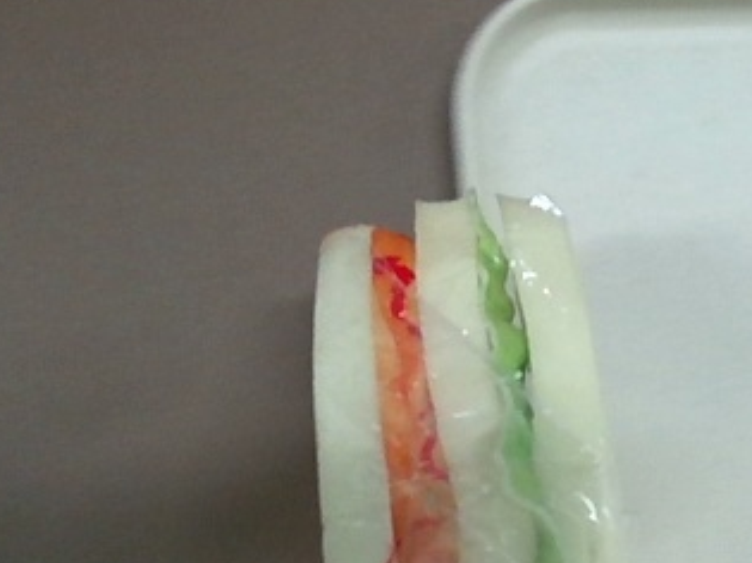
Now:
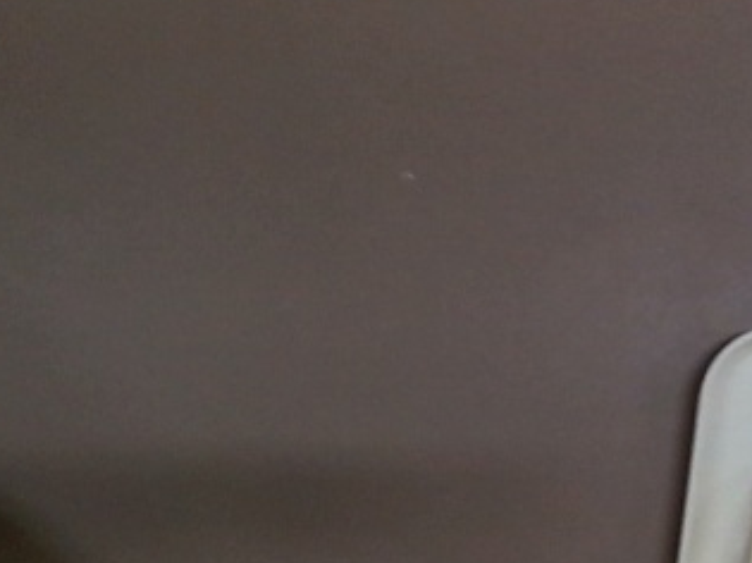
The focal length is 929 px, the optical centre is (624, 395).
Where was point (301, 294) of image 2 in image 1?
out of view
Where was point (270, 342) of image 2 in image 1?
out of view
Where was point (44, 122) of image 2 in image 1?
out of view
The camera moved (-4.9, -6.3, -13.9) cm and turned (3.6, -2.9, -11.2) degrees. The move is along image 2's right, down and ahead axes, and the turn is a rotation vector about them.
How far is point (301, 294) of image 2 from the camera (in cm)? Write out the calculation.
Same point in image 1: out of view, so can't triangulate
Depth ~ 38.2 cm
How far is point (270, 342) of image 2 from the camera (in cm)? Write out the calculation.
Same point in image 1: out of view, so can't triangulate
Depth ~ 38.1 cm
